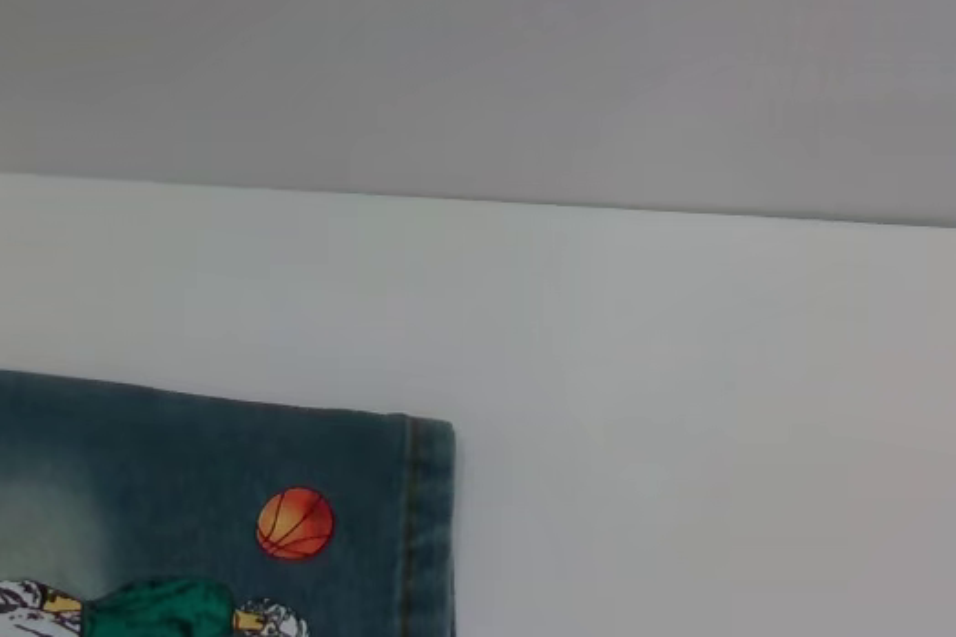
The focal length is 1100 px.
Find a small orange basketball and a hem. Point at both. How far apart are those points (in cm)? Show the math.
Small orange basketball: at (298, 521), depth ≈ 38.2 cm
Hem: at (427, 530), depth ≈ 37.9 cm
Offset in the image plane ≈ 4.5 cm
Depth offset = 38.2 − 37.9 = 0.3 cm
Total distance = √(offset in the image plane² + depth offset²) = √(4.5² + 0.3²) = 4.5 cm
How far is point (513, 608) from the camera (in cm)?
36.2
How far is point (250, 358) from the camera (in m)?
0.44
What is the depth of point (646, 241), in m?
0.48
